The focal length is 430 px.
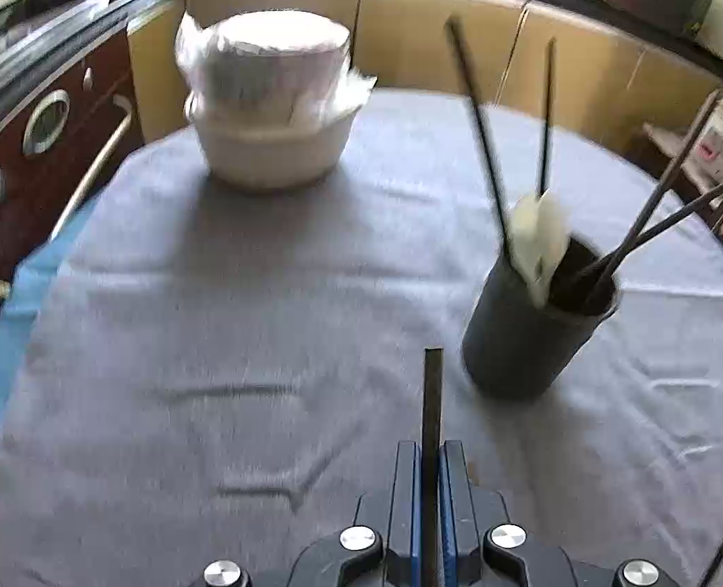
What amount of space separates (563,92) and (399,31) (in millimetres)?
518

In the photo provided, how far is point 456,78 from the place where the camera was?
3.455 feet

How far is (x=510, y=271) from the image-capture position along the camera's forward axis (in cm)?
22.7

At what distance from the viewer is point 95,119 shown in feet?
1.650

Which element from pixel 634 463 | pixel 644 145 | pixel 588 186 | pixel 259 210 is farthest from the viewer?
pixel 644 145

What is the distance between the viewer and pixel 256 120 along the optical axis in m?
0.343

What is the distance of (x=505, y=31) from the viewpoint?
3.095 feet

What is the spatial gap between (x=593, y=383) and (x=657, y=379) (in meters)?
0.073

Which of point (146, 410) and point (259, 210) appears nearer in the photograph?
point (146, 410)

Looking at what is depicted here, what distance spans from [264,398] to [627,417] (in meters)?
0.273

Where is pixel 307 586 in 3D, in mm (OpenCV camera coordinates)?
(-11, 51, 63)

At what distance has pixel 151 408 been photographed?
0.862 ft

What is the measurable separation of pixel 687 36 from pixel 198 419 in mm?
1784

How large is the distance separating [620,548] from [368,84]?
46.4cm

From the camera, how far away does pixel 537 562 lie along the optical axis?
0.063m

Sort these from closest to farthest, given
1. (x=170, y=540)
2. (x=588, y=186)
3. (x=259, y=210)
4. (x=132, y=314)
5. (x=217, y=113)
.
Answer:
(x=170, y=540)
(x=132, y=314)
(x=217, y=113)
(x=259, y=210)
(x=588, y=186)

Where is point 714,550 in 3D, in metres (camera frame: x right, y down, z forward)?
(0.265, 0.191, 0.200)

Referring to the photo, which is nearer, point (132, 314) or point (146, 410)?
point (146, 410)

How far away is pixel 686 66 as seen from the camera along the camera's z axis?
3.150 feet

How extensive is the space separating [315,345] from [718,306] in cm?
45.0

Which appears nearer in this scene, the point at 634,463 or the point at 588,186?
the point at 634,463

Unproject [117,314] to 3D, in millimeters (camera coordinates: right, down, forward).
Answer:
(-199, 11, 310)

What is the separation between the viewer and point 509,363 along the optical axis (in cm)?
25.6
